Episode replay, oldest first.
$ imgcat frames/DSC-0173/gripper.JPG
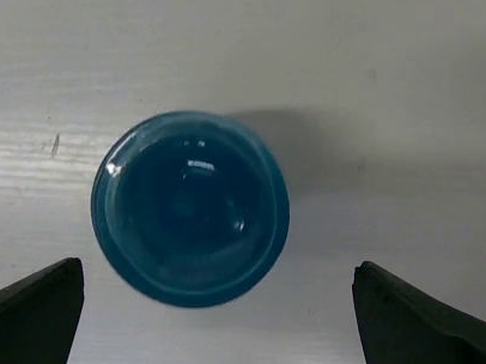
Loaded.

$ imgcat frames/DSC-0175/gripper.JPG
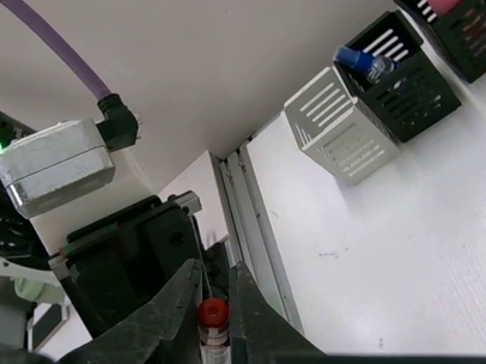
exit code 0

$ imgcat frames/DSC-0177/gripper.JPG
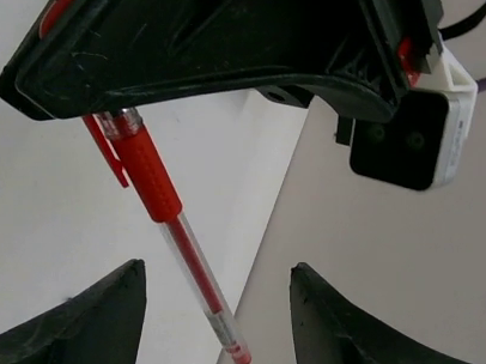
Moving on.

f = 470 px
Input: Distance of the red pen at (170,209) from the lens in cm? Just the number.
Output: 13.6
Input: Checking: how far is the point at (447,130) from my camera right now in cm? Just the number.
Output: 18.9
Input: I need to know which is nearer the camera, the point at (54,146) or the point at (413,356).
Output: point at (413,356)
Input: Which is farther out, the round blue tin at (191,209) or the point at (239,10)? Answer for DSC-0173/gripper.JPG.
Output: point at (239,10)
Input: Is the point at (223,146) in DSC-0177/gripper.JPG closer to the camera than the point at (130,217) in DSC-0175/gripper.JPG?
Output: No
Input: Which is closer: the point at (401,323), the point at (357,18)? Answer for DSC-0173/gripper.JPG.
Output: point at (401,323)
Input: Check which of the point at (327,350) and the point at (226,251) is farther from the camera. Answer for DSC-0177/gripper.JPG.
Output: point at (226,251)
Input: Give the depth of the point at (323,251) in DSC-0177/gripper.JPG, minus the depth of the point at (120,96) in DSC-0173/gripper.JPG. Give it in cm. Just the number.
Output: 54.2
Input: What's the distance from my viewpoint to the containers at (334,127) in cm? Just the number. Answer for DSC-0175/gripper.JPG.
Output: 50.4
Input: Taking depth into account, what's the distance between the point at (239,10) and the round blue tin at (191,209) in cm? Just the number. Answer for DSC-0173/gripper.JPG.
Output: 10.3
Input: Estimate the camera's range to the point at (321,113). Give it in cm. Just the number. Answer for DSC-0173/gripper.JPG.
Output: 21.1
